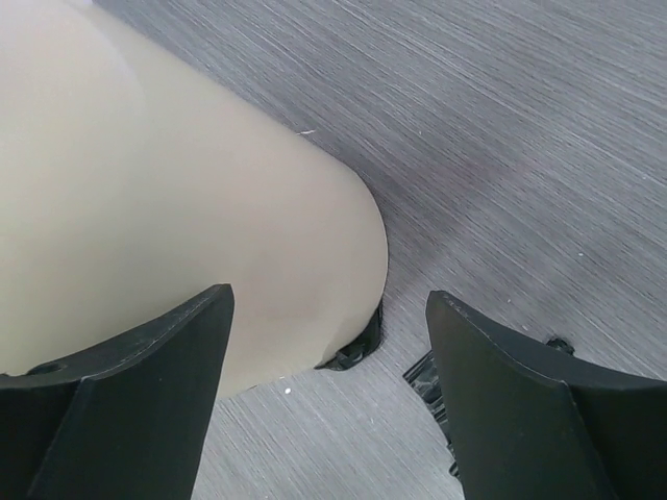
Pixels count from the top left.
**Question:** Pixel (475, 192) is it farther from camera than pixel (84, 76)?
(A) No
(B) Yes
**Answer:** (B)

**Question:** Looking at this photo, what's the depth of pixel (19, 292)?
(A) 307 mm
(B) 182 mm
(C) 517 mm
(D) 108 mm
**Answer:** (D)

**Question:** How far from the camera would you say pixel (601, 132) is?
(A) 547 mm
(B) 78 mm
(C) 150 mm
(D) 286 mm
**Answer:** (D)

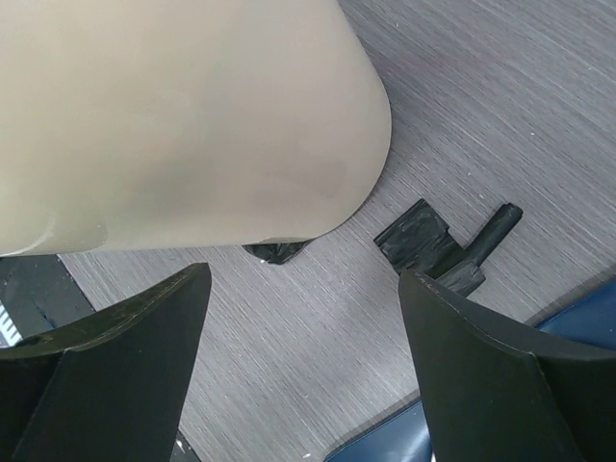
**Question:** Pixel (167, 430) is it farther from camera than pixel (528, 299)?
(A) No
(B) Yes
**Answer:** (A)

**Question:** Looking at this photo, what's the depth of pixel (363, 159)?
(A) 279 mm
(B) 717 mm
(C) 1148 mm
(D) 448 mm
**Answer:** (A)

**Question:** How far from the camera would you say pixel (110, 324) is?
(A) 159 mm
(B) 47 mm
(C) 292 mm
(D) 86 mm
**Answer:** (D)

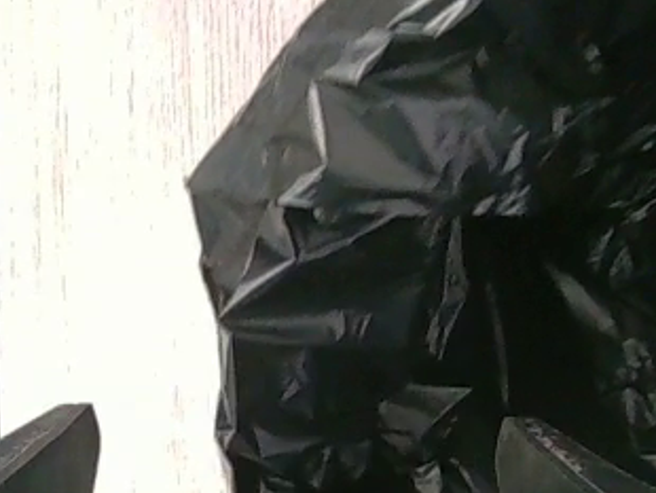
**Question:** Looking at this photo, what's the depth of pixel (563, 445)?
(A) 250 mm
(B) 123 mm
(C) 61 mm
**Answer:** (B)

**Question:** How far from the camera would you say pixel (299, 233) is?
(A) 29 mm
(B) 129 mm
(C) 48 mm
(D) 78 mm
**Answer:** (B)

